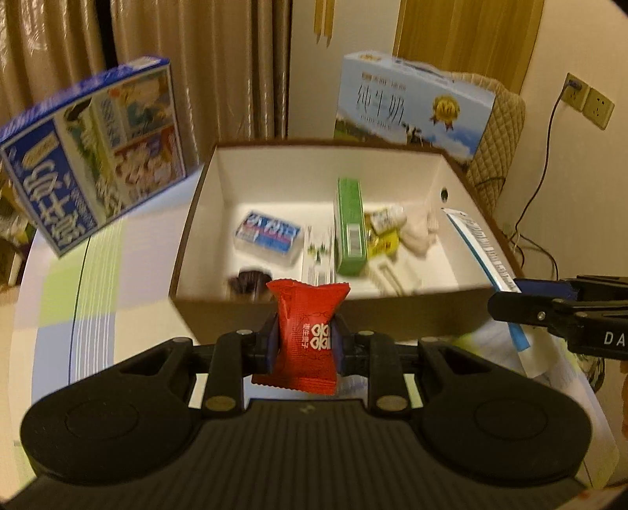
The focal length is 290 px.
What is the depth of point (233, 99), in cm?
122.0
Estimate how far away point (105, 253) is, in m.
0.37
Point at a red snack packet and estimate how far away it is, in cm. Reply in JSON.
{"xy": [305, 335], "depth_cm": 14.0}
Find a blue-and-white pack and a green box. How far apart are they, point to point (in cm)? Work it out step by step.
Blue-and-white pack: at (268, 237), depth ~ 36.9 cm
Green box: at (349, 228), depth ~ 34.3 cm
Gap across the image ~ 9.9 cm
Depth gap = 36.9 - 34.3 = 2.6 cm
Total distance = sqrt(gap across the image**2 + depth gap**2) = sqrt(9.9**2 + 2.6**2) = 10.2 cm
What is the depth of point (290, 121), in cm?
132.7
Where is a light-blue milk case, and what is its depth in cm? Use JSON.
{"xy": [411, 106], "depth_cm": 42.7}
